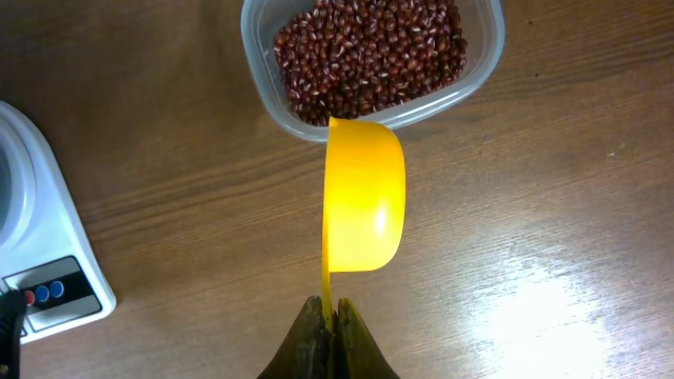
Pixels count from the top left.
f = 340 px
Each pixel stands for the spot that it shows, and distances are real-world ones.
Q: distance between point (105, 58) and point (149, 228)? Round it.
Approximately 15 centimeters.

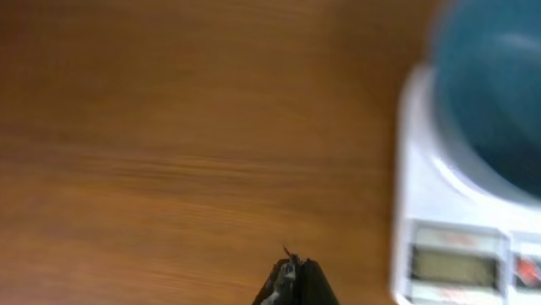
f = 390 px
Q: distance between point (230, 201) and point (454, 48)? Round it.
Approximately 20 centimeters.

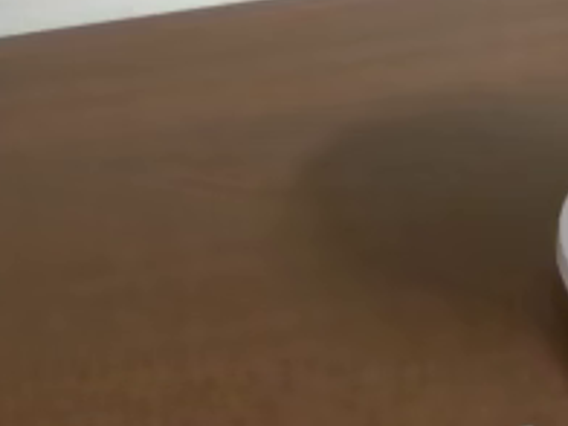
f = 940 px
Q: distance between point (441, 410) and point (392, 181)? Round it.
Approximately 14 centimeters.

